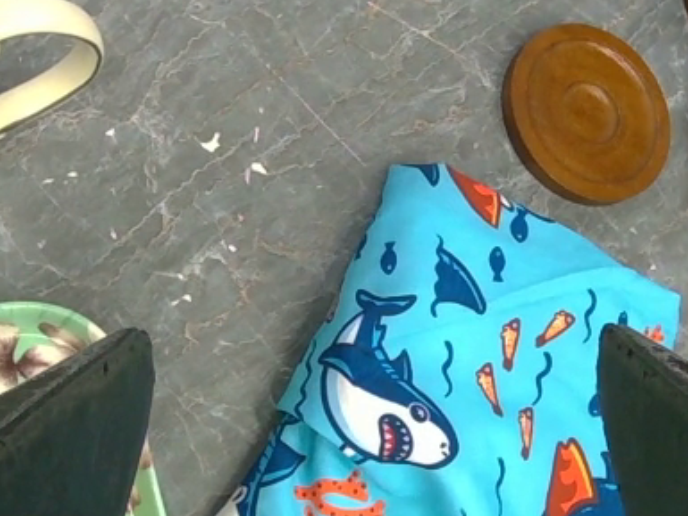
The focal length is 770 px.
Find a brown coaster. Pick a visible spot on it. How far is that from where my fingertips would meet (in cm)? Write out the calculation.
Where the fingertips would meet: at (370, 342), depth: about 14.9 cm
Brown coaster: at (587, 108), depth: about 44.8 cm
Forward = object depth - fingertip depth = 44.8 - 14.9 = 29.9 cm
Right of the fingertips: about 12.2 cm
Down from the fingertips: about -9.8 cm
Total distance = sqrt(forward^2 + right^2 + down^2) = sqrt(29.9^2 + 12.2^2 + (-9.8)^2) = 33.7 cm
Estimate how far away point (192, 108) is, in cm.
37.1
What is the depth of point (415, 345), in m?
0.34
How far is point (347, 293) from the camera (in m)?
0.35
